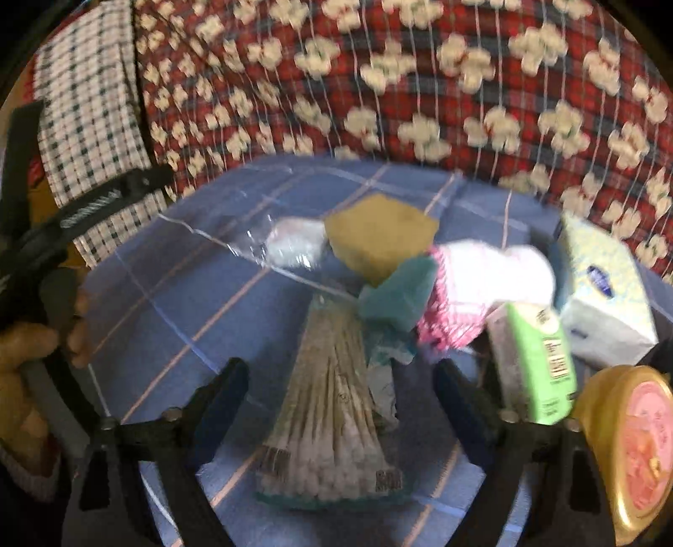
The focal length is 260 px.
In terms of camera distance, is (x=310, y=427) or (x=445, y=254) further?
(x=445, y=254)

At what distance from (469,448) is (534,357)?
0.060 m

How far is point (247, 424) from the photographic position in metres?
0.124

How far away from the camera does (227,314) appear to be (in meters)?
0.180

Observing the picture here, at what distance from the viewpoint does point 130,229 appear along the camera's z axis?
0.659 m

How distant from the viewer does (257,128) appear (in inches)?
17.95

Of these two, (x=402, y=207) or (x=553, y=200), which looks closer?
(x=402, y=207)

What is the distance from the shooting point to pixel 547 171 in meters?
0.234

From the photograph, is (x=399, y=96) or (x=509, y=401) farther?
(x=399, y=96)

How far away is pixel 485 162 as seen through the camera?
0.920 feet

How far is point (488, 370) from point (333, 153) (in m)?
0.422

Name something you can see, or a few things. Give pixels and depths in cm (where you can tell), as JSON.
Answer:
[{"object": "gold-lidded round tin", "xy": [631, 446]}, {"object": "clear plastic bag", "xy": [290, 244]}, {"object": "teal sponge", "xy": [400, 295], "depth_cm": 11.9}, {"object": "blue checked cloth", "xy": [177, 303], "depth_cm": 19.0}, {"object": "yellow sponge", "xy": [379, 236], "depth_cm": 16.5}, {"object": "white tissue box", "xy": [602, 286]}]

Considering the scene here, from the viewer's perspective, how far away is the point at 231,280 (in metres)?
0.205

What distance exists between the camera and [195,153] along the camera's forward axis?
0.572 meters

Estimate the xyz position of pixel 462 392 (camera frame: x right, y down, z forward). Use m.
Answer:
(0.045, 0.037, 0.081)

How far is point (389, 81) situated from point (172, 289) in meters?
0.359

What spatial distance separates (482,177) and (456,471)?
0.355m

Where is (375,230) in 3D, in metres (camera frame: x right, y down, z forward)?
(0.024, -0.040, 0.169)
